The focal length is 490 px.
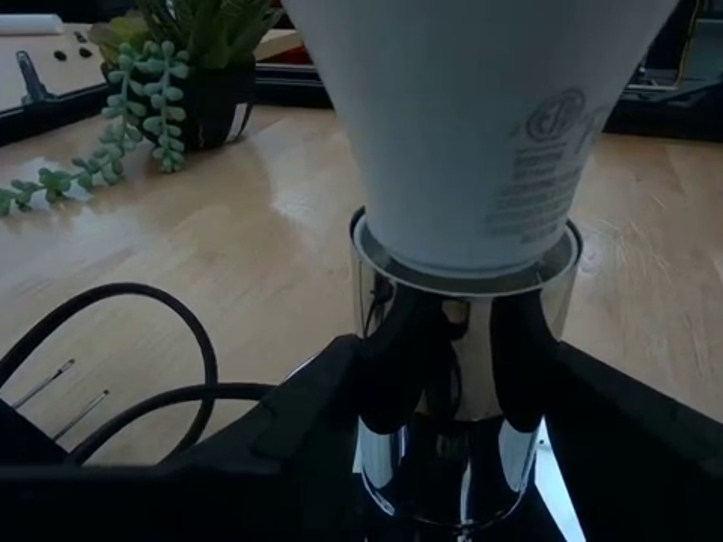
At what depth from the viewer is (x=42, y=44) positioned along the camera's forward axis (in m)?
0.753

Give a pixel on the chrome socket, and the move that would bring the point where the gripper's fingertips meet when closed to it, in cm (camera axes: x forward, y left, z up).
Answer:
[461,377], offset (-2.3, 0.2, 0.1)

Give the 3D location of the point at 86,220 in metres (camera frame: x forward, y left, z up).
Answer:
(0.269, 0.144, 0.027)

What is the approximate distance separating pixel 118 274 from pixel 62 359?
0.053 meters

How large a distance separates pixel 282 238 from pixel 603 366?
0.589 feet

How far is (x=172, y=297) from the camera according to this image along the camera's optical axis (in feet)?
0.665

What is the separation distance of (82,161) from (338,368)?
27.9 cm

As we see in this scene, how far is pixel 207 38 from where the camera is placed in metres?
0.304

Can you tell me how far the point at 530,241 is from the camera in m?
0.077

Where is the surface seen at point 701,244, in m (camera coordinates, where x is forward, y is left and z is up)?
(0.218, -0.162, 0.013)

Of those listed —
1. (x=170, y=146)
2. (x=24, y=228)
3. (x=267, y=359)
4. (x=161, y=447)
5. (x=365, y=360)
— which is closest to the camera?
(x=365, y=360)

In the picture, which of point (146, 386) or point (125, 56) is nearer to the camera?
point (146, 386)

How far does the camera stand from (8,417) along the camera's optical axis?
150mm

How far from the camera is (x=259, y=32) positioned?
32.4 cm

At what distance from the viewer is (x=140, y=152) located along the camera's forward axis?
13.94 inches

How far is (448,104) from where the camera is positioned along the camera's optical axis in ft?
0.196

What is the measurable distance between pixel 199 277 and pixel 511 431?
16.1cm

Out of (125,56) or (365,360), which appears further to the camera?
(125,56)
